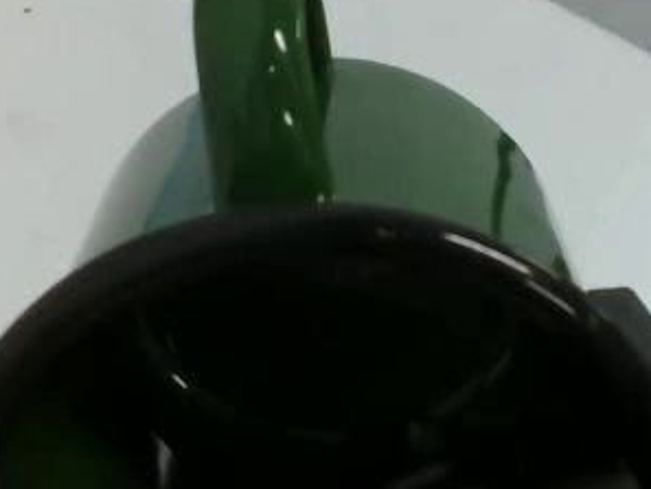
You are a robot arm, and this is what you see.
Input: If you measured straight from the spot at [7, 413] to the spot at [23, 150] with a ruler, what would you get?
Output: about 390 mm
Input: Along the optical axis, what's the offset from the spot at [23, 150] to the spot at [634, 73]?
Output: about 173 mm
Input: the spot at [211, 248] further than 200 mm from cam
Output: nope
Input: Taking depth into account, what's the distance between the spot at [634, 73] and the spot at [211, 248]?
Output: about 590 mm
Input: The spot at [71, 69] — depth?
Output: about 554 mm
Input: how far away is the spot at [7, 413] from the camera in this shot
Output: about 140 mm
Input: I need to know if the spot at [27, 7] is closer than 1000 mm to the camera.
Output: yep
